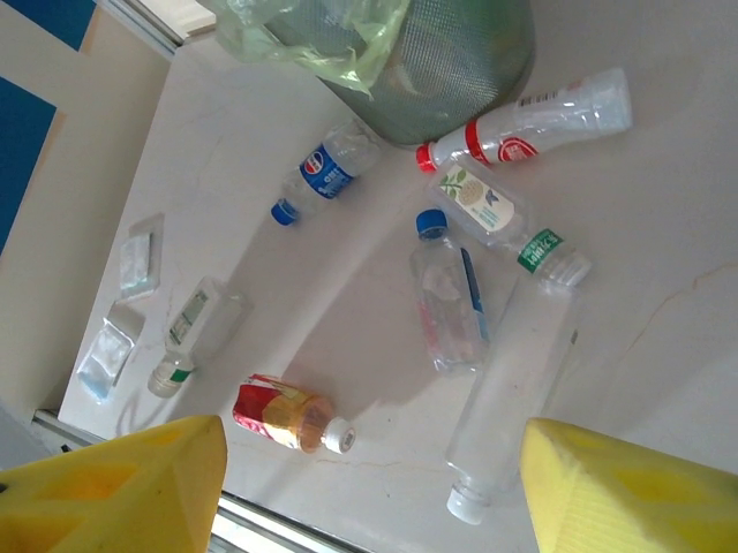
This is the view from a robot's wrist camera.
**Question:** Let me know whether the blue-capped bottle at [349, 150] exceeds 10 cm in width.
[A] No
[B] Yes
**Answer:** A

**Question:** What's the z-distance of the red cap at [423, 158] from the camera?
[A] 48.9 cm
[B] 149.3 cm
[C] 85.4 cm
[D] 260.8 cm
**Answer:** A

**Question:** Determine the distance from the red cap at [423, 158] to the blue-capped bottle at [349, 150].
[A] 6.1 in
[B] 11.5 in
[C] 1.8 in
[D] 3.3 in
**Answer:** D

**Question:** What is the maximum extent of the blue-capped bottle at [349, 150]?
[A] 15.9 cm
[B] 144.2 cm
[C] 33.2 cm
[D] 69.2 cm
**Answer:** A

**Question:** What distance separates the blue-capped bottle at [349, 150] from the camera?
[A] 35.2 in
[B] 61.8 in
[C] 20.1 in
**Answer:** C

